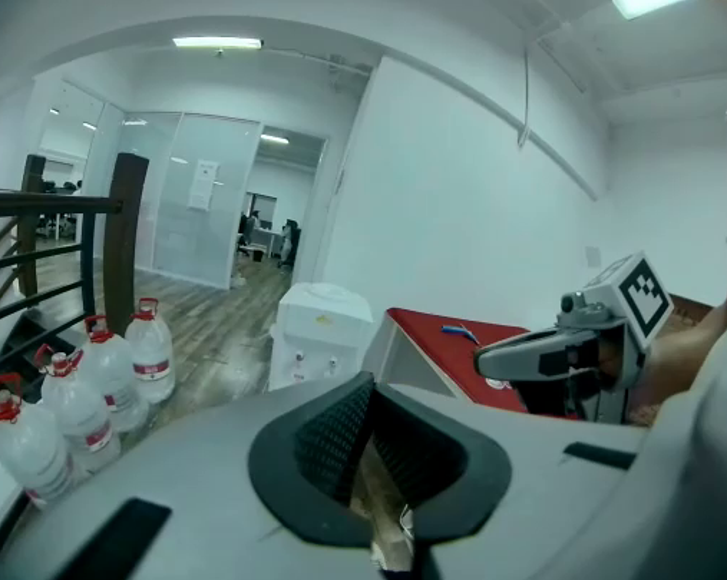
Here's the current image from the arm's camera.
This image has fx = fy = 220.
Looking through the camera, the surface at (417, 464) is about 0.068 metres away.
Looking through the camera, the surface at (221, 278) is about 2.766 metres away.
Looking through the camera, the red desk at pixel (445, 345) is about 0.825 metres away.
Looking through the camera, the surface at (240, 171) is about 2.479 metres away.
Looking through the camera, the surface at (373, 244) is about 1.083 metres away.
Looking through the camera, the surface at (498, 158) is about 1.089 metres away.
